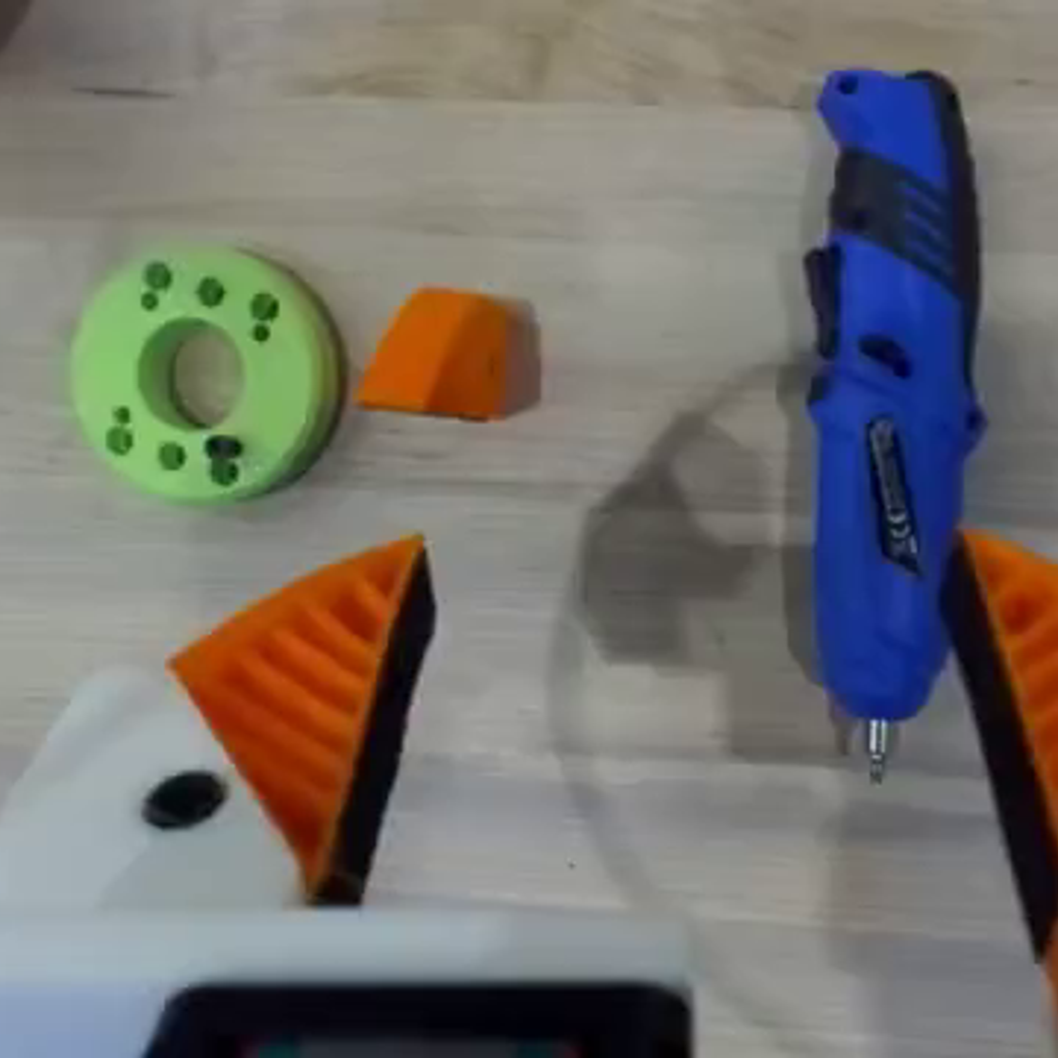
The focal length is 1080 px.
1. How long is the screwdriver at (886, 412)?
~20.1 cm
